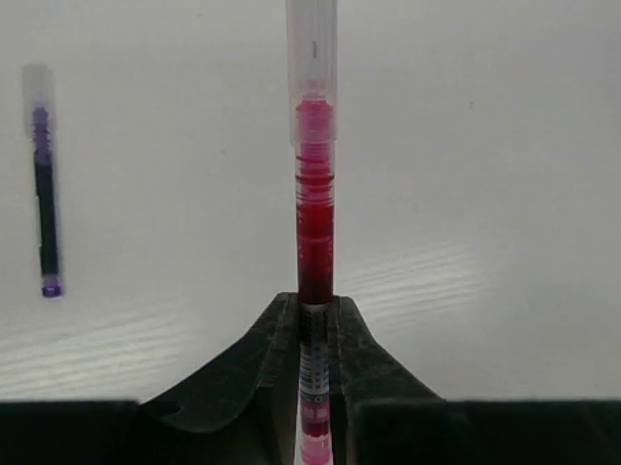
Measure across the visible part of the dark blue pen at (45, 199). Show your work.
Actual size ≈ 14.4 cm
Opposite edges: (36, 63), (53, 297)
Size in pixels = √((53 − 36)² + (297 − 63)²) = 235 px
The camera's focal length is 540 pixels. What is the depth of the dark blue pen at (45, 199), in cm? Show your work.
Distance = focal length × actual size / size in pixels = 540 × 14.4 / 235 = 33.1 cm
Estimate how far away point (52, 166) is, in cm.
31.6
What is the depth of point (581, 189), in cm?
40.0
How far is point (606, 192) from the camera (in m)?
0.404
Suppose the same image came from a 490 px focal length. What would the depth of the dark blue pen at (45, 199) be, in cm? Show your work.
Distance = focal length × actual size / size in pixels = 490 × 14.4 / 235 = 30.0 cm
